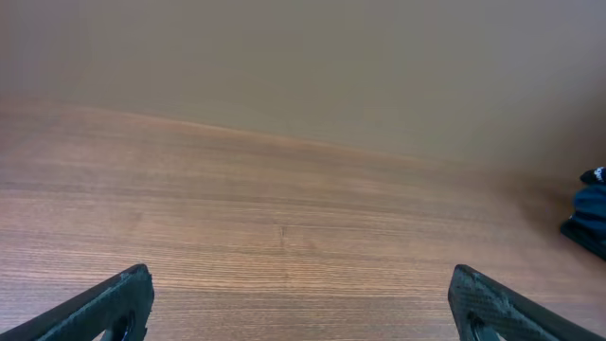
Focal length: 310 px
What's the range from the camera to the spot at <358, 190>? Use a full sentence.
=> Relative to the camera, the spot at <358, 190> sits at a depth of 51.0 centimetres.
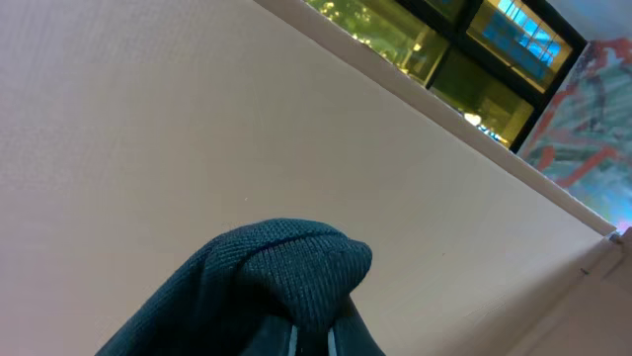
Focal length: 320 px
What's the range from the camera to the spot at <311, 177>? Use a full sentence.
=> Relative to the camera, the spot at <311, 177> sits at a depth of 50.6 centimetres.
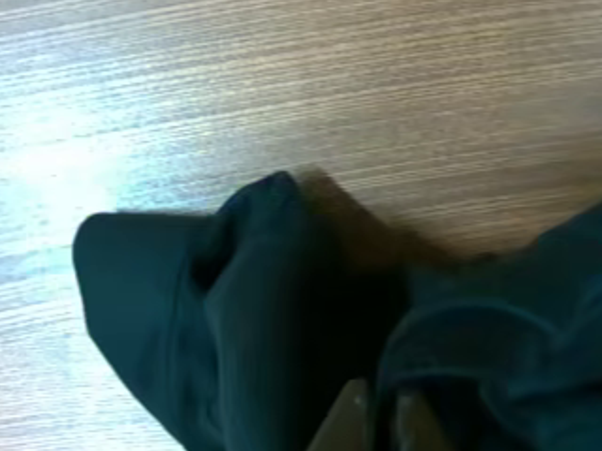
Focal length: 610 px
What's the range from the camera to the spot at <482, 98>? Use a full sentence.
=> Relative to the camera, the spot at <482, 98> sits at a depth of 30.9 centimetres.
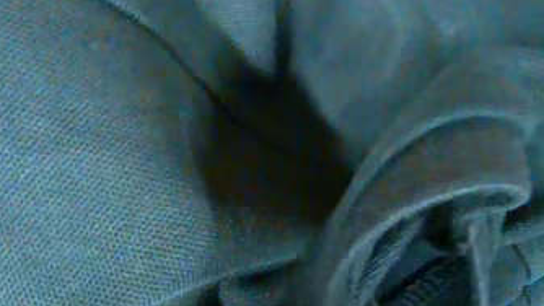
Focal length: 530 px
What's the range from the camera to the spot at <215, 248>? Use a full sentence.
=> Relative to the camera, the spot at <215, 248> sits at a depth of 9.0 centimetres.
